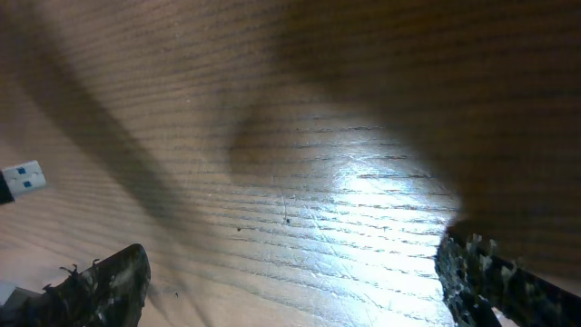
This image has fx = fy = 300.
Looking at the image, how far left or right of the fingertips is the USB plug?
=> 12.7 cm left
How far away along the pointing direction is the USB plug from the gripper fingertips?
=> Approx. 5.1 cm
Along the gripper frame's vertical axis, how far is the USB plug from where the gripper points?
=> 0.5 cm up
